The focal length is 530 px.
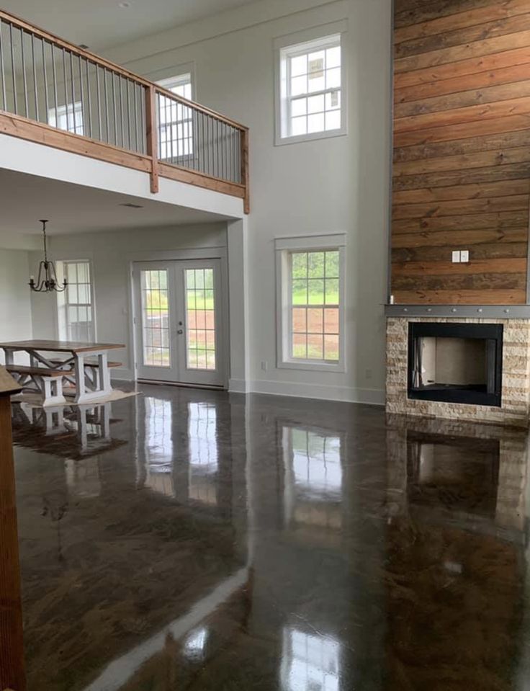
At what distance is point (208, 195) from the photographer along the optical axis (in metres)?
7.10

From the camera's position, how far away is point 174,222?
8250mm

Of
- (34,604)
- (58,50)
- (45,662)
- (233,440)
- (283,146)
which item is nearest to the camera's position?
(45,662)

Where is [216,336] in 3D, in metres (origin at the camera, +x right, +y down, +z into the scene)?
(-0.79, -0.14, 8.57)

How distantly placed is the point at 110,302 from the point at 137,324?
74 centimetres

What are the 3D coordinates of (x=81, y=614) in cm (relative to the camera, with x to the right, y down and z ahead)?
(-86, 126, 246)

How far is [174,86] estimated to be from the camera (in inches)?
340

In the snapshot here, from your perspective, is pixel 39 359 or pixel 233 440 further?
pixel 39 359

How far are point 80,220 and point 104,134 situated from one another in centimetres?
276

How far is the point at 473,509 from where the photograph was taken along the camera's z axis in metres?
3.66

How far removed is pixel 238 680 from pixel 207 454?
3.02 meters

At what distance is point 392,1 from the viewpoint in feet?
21.2

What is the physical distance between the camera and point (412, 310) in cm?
644

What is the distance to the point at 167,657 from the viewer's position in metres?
2.16

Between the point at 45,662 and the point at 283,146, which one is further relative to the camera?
the point at 283,146

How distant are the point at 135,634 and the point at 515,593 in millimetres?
1831

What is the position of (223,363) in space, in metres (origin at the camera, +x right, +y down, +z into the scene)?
(-0.67, 0.29, 8.54)

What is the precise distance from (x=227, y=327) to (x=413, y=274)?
3.13 m

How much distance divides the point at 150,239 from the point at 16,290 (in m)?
3.48

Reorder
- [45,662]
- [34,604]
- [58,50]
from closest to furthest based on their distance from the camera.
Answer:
1. [45,662]
2. [34,604]
3. [58,50]

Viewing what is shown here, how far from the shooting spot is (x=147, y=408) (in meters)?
7.10

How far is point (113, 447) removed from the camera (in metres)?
5.27
